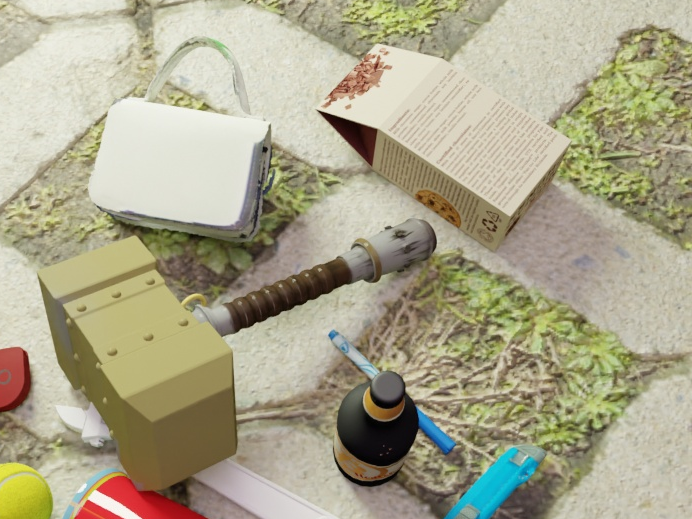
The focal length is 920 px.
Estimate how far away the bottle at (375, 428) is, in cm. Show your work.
Edge pixels: (378, 373), (378, 485)
Actual span ≈ 8.2 cm
Apparent span = 485 − 373 = 112 px
Distance from the camera = focal length × actual span / apparent span = 920 × 8.2 / 112 = 67.4 cm
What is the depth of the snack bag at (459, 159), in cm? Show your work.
Edge pixels: (347, 73), (537, 200)
Actual span ≈ 20.7 cm
Apparent span = √((537 − 347)² + (200 − 73)²) = 229 px
Distance from the camera = focal length × actual span / apparent span = 920 × 20.7 / 229 = 83.2 cm
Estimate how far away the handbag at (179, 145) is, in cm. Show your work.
Edge pixels: (192, 37), (194, 234)
Actual span ≈ 17.8 cm
Apparent span = √((194 − 192)² + (234 − 37)²) = 197 px
Distance from the camera = focal length × actual span / apparent span = 920 × 17.8 / 197 = 83.1 cm
